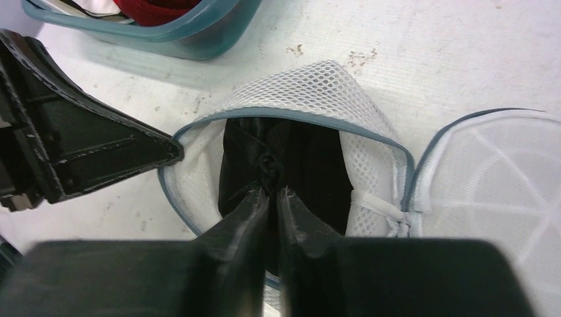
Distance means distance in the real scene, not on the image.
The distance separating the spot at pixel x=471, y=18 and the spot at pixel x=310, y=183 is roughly 22.1 centimetres.
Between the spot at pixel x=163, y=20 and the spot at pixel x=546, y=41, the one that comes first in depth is the spot at pixel x=546, y=41.
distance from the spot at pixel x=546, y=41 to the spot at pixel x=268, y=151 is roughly 24.8 centimetres
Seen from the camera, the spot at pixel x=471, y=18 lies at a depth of 25.7 centimetres.
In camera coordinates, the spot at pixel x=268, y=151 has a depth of 17.0 centimetres.
